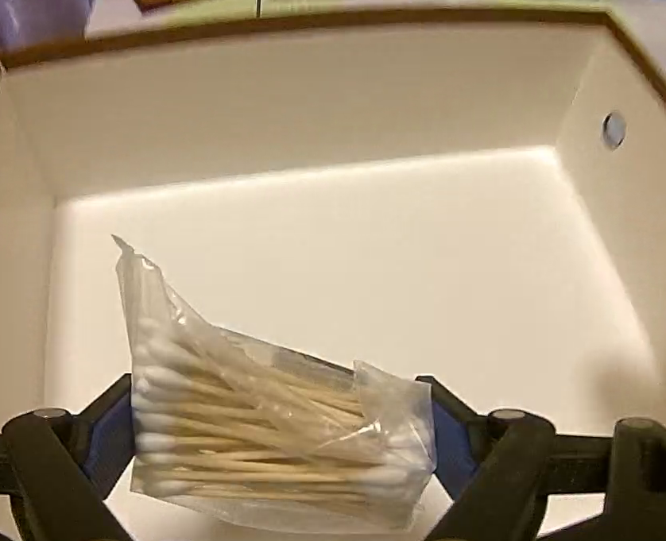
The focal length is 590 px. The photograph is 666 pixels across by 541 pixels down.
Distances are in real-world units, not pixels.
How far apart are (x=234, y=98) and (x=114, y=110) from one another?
65mm

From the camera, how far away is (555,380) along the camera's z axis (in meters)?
0.301

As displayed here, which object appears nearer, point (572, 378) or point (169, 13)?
point (572, 378)

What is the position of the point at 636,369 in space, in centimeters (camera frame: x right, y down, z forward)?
(17.6, 5.8, 30.7)

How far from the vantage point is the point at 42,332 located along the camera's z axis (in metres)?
0.282

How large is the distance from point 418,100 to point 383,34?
0.180 feet

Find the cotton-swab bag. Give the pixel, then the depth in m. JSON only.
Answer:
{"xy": [271, 438], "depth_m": 0.132}

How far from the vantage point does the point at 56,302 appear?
0.989 feet

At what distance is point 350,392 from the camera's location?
13.9 cm

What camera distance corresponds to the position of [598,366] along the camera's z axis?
30.7cm

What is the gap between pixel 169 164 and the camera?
33.2cm

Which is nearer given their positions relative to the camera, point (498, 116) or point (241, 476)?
point (241, 476)

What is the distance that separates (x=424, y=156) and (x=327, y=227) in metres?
0.086

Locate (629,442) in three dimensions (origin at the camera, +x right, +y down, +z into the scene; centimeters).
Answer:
(4.9, 2.8, 8.5)

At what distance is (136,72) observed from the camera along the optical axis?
0.271 metres

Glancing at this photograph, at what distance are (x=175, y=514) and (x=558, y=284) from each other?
24.4 cm

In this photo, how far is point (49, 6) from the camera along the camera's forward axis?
1.322m

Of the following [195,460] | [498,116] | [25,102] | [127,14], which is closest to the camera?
[195,460]
